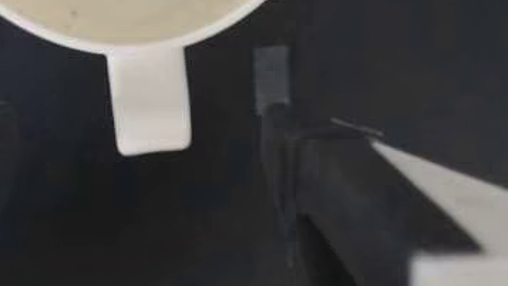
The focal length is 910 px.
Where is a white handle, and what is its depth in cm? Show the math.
Position in the image: (151, 98)
Endpoints: (113, 105), (188, 97)
Size in the image = √((188 - 113)² + (105 - 97)²) = 75 px
Real size ≈ 1.5 cm
Distance from the camera = focal length × real size / size in the image = 910 × 1.5 / 75 = 18.2 cm
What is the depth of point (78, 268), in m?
0.25
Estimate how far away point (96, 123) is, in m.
0.25
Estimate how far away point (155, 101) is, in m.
0.18
